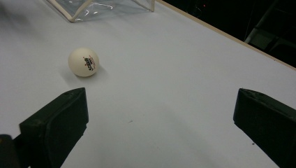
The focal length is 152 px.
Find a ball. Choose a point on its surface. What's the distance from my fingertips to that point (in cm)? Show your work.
Where the fingertips would meet: pixel (159, 92), depth ≈ 11.2 cm
Ball: pixel (83, 61), depth ≈ 19.0 cm
Forward = object depth − fingertip depth = 19.0 − 11.2 = 7.8 cm
Right of the fingertips ≈ -8.9 cm
Down from the fingertips ≈ -3.4 cm
Total distance = √(forward² + right² + down²) = √(7.8² + (-8.9)² + (-3.4)²) = 12.3 cm
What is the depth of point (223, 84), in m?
0.263
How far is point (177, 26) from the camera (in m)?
0.411
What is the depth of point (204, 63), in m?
0.301
